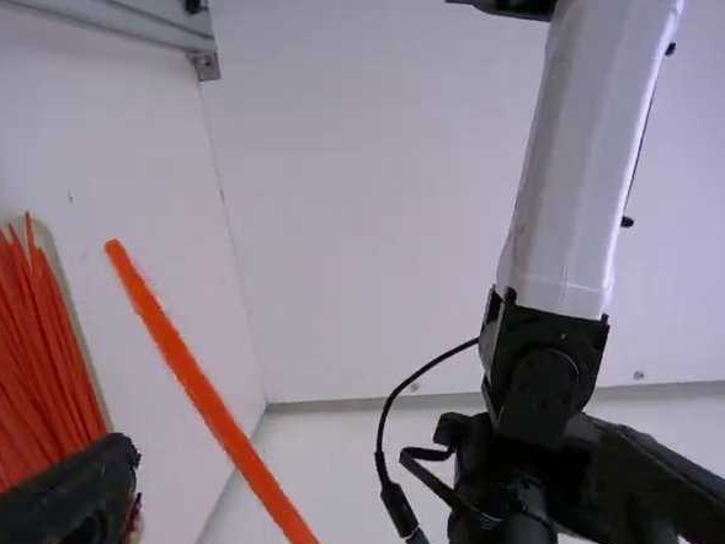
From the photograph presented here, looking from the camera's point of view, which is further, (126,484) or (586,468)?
(586,468)

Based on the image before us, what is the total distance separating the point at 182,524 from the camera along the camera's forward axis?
63.1cm

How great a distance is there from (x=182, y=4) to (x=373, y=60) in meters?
0.283

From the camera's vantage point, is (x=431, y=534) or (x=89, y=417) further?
(x=431, y=534)

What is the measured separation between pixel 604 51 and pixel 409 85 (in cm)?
55.3

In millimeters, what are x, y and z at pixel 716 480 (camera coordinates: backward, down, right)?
(-69, 30, 51)

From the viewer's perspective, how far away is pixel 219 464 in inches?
29.48

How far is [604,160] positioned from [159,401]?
1.855ft

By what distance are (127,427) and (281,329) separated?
1.327ft

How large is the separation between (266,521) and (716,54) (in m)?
0.964

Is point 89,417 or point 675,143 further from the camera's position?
point 675,143

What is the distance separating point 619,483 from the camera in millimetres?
86

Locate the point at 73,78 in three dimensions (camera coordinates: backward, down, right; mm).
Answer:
(-498, -201, -299)

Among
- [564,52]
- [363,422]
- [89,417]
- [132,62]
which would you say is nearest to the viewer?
[564,52]

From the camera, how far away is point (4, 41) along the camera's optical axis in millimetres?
417

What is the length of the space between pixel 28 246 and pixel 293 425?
63.6cm

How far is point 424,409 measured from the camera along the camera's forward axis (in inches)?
37.24

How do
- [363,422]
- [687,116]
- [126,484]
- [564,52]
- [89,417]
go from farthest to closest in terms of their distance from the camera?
1. [363,422]
2. [687,116]
3. [89,417]
4. [564,52]
5. [126,484]

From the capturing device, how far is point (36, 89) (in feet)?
1.467

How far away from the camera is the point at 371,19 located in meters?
0.737

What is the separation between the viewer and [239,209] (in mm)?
848

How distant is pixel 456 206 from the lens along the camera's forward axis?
81.6 cm

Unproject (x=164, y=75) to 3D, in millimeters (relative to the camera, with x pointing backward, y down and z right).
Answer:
(-682, -277, -280)
